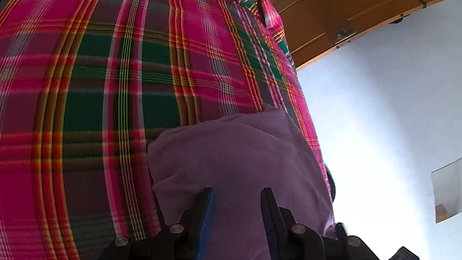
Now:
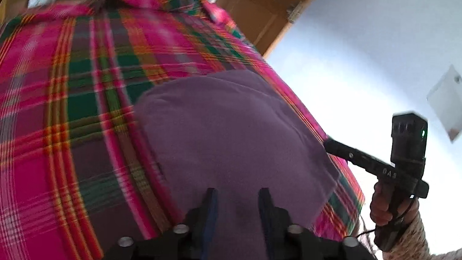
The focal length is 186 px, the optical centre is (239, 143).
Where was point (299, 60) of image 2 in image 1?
[328, 85]
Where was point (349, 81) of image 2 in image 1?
[367, 126]
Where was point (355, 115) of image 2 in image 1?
[359, 159]
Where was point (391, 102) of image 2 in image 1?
[397, 162]
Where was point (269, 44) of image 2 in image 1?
[306, 61]
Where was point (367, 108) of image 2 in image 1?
[373, 158]
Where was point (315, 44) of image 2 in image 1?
[349, 77]
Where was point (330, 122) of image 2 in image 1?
[333, 155]
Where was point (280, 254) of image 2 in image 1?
on the gripper
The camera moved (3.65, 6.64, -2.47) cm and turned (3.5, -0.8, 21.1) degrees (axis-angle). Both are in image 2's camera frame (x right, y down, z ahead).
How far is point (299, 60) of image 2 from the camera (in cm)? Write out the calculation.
In image 1: (328, 85)
Lens distortion: too large to triangulate
Estimated depth ≈ 132.4 cm
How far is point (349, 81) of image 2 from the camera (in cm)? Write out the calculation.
In image 1: (367, 126)
Lens distortion: too large to triangulate
Estimated depth ≈ 112.1 cm
